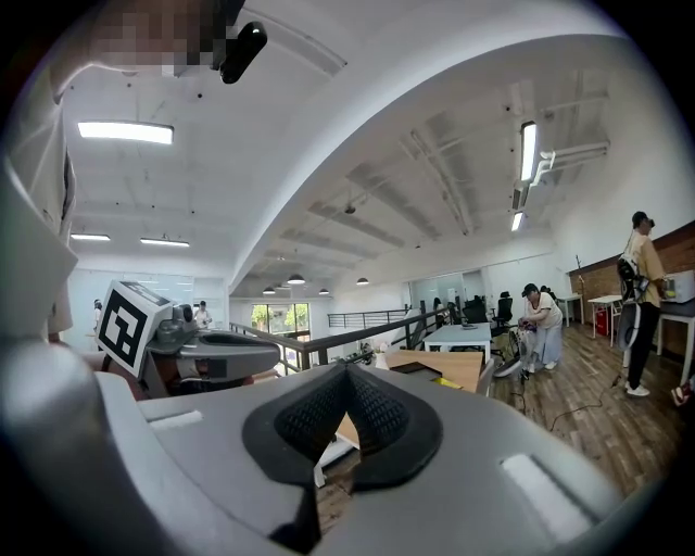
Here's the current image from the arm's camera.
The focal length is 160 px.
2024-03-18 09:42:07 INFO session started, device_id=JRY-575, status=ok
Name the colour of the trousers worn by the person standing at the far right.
Black
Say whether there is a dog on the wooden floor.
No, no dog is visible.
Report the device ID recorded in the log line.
JRY-575
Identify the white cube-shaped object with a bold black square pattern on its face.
It is a cube with a black-and-white fiducial marker on it.
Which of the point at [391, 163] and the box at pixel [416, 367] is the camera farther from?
Comparing the box at pixel [416, 367] and the point at [391, 163], the more distant object is the point at [391, 163].
